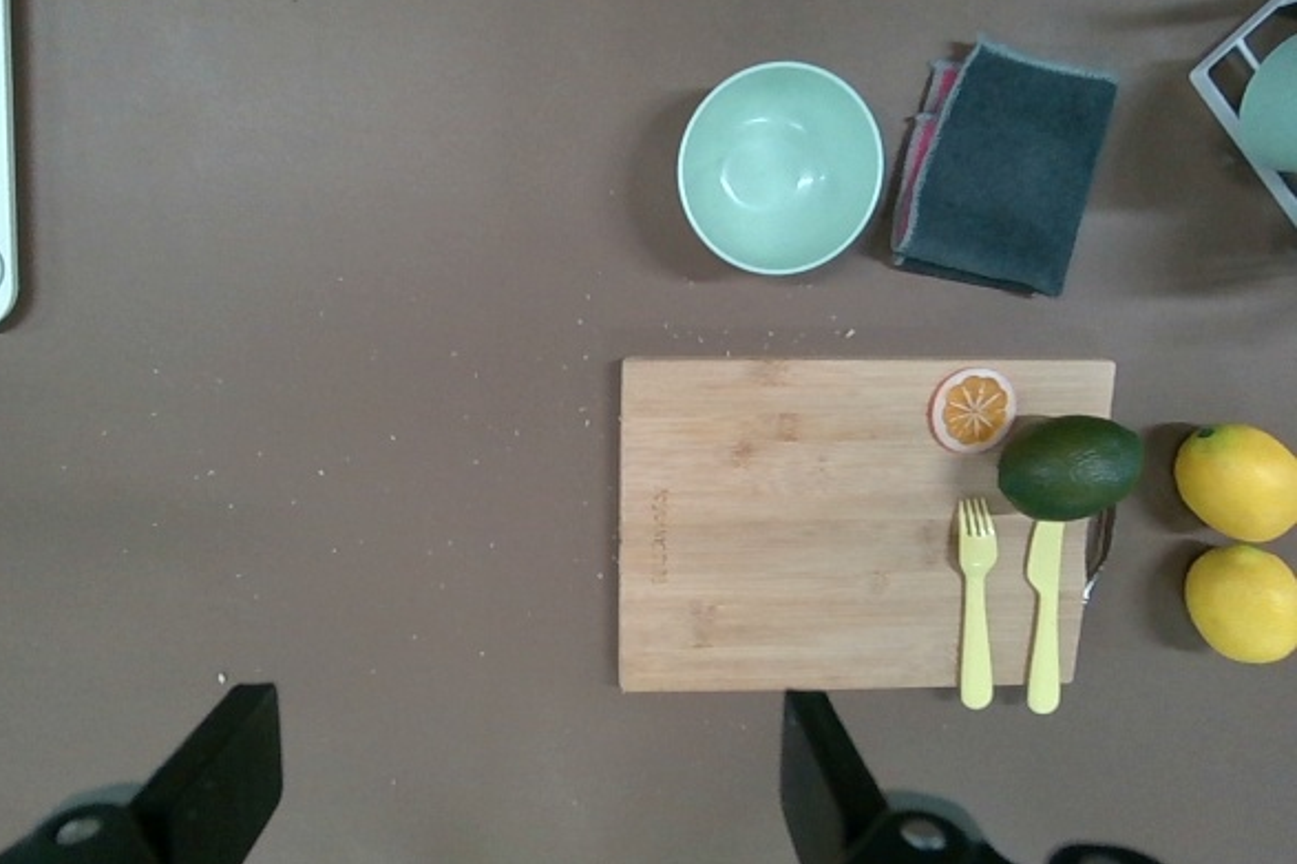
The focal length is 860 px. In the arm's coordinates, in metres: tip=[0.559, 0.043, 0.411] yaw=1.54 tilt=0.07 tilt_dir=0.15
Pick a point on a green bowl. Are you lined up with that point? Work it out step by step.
Green bowl: at (778, 153)
Spot straight below the gripper: (565, 375)
Error right in the image ≈ 0.135 m
Error up in the image ≈ 0.139 m
Image right, in the arm's axes = (cos(yaw), sin(yaw)) = (cos(1.54), sin(1.54)) = (0.031, 1.000)
Image up, in the arm's axes = (-sin(yaw), cos(yaw)) = (-1.000, 0.031)
Move = error right · image right + error up · image up = 0.135 · (0.031, 1.000) + 0.139 · (-1.000, 0.031) = (-0.135, 0.139) m
Goal = tip + move = (0.559, 0.043) + (-0.135, 0.139) = (0.424, 0.182) m
Distance to move = √((-0.135)² + 0.139²) = 0.194 m
Lined up (within 0.02 m)? 0.194 ≥ 0.02, so no
